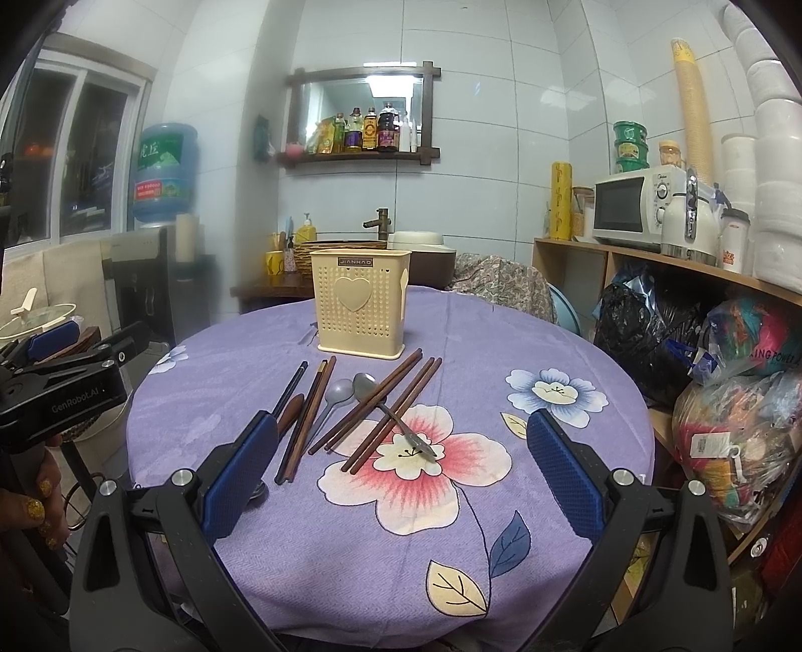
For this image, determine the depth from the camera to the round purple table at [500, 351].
0.483 metres, roughly.
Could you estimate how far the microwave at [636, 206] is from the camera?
Looks like 0.713 metres.
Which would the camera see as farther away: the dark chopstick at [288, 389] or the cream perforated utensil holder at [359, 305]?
The farther one is the cream perforated utensil holder.
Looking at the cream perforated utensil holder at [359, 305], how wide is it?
Approximately 0.135 metres.
